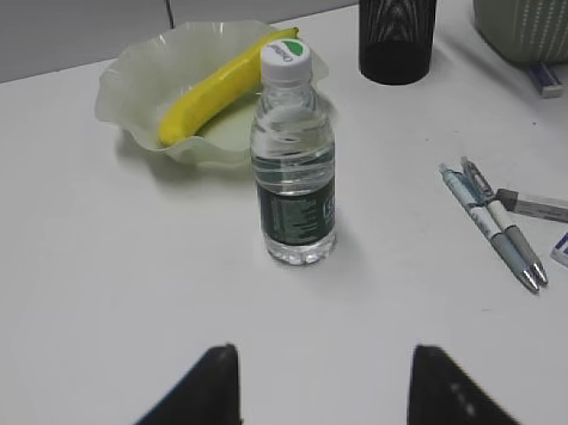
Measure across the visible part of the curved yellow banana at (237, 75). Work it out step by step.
Real span: about 17.4 cm
Endpoints: (159, 137), (297, 29)
Apparent span = sqrt((297 - 159)^2 + (137 - 29)^2) = 175 px
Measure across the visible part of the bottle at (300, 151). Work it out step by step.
Real span: about 5.5 cm
Endpoints: (251, 152), (334, 151)
Apparent span = sqrt((334 - 251)^2 + (152 - 151)^2) = 83 px
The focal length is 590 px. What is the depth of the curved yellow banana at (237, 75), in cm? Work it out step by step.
Depth = focal length * real span / apparent span = 590 * 17.4 / 175 = 58.7 cm
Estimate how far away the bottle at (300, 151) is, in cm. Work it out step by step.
Depth = focal length * real span / apparent span = 590 * 5.5 / 83 = 39.1 cm
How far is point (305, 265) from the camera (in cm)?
45.7
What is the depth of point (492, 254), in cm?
45.8
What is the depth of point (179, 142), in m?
0.485
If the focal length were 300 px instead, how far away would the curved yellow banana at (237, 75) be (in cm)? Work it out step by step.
Depth = focal length * real span / apparent span = 300 * 17.4 / 175 = 29.8 cm
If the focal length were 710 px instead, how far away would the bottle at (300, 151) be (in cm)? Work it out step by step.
Depth = focal length * real span / apparent span = 710 * 5.5 / 83 = 47.0 cm
